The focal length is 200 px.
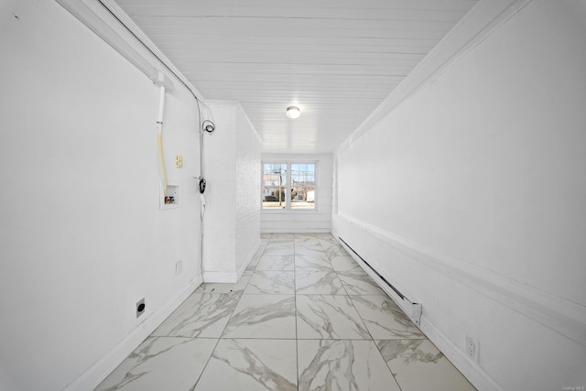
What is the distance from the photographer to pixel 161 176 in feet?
5.77

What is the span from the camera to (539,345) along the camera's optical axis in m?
0.92

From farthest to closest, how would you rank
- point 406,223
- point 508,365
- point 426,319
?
point 406,223 > point 426,319 > point 508,365

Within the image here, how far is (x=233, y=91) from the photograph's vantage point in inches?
90.0

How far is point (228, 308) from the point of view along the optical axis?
2023mm

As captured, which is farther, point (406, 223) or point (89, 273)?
point (406, 223)

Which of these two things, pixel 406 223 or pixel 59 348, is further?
pixel 406 223

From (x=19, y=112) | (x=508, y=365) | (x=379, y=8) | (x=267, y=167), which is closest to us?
(x=19, y=112)

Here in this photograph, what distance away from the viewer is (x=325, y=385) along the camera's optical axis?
4.02 ft

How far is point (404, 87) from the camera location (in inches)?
79.8

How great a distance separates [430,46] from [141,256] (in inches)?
111

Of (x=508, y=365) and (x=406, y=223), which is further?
(x=406, y=223)

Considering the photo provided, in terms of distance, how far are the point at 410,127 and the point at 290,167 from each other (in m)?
4.15

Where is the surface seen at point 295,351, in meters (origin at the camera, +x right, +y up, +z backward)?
(0.02, -1.18, -1.48)

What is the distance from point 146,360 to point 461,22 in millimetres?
3164

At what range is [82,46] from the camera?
113cm

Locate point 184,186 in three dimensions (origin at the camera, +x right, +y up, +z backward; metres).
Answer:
(-1.21, 0.10, -2.18)

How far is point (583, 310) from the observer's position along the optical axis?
790 mm

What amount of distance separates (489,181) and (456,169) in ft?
0.86

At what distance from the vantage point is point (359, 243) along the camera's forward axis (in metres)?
3.35

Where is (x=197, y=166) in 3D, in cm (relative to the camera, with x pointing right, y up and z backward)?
(-120, 37, -246)

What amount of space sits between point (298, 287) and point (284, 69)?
95.9 inches

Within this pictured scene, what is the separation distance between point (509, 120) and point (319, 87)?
1.64 meters
